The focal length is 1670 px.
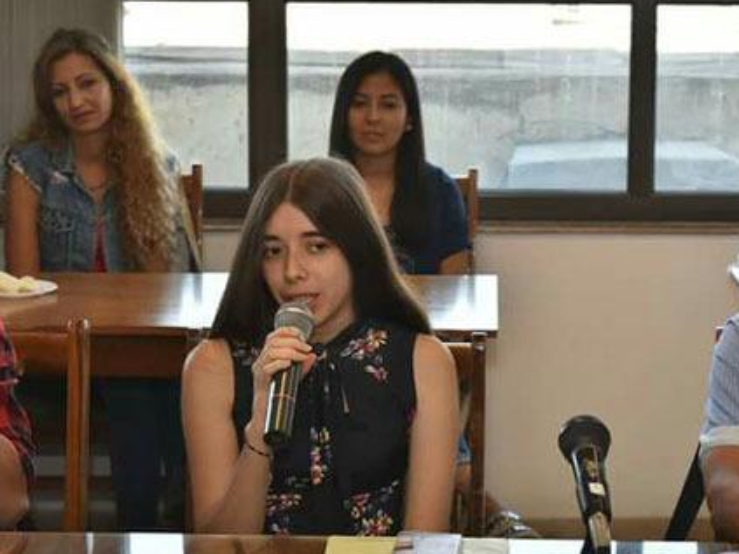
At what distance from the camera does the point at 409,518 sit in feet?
7.42

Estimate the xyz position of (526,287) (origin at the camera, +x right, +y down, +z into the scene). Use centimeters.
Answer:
(41, 3, 432)

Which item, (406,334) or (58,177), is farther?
(58,177)

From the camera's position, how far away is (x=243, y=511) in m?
2.21

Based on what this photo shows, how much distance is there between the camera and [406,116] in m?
4.11

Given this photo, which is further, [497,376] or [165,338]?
[497,376]

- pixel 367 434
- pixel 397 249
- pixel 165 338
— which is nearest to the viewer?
pixel 367 434

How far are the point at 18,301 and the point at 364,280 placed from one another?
4.18 feet

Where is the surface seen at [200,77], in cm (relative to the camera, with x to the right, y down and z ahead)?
(-44, -52, 436)

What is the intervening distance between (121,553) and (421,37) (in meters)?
2.61

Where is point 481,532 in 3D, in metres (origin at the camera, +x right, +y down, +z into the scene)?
(0.16, 0.37, 2.41)

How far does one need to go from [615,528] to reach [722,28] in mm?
1330

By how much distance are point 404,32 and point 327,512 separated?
7.36 ft

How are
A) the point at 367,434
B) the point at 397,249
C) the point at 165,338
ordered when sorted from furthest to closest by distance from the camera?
the point at 397,249 > the point at 165,338 > the point at 367,434

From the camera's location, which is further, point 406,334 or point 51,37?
point 51,37

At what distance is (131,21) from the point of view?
434 centimetres

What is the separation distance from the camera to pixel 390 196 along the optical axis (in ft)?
13.4

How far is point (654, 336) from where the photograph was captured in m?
4.34

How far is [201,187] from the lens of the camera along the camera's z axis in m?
4.14

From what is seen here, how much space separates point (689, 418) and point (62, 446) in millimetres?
1627

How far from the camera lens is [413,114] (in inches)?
162

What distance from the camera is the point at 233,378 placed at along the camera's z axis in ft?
7.66

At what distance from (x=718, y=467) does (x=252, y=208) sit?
2.50 feet
